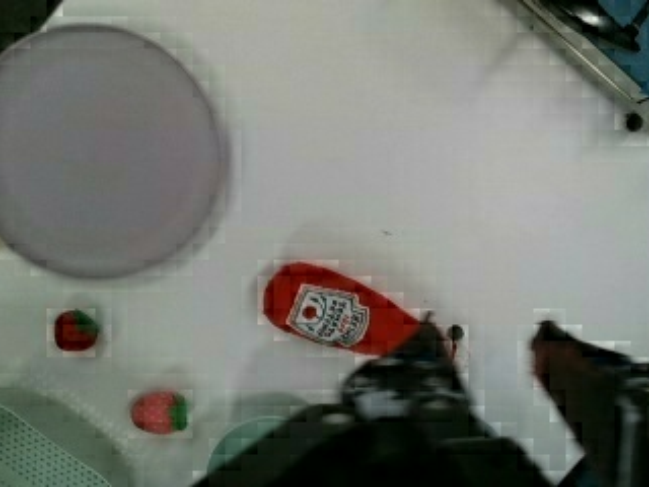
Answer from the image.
Prompt: What's the extra depth of the spot at column 619, row 335 beyond the spot at column 617, row 384? Roughly is fine. Don't use digits.
Response: thirty-six centimetres

Prompt: What depth does the camera see the spot at column 637, row 412 at? Roughly is fine. Don't use digits.
Response: twelve centimetres

Prompt: How far into the scene is the spot at column 412, row 439, counting from the camera? Roughly is fine. Don't use digits.
Response: ten centimetres

Prompt: I'd like the distance from the camera to the spot at column 299, row 435. Roughly is fine. Don't use digits.
Response: ten centimetres

